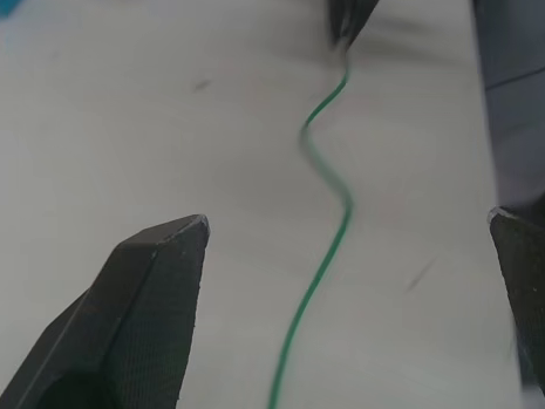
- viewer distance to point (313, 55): 27.4 cm
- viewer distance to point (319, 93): 26.0 cm
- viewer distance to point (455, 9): 30.1 cm
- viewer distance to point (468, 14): 30.1 cm
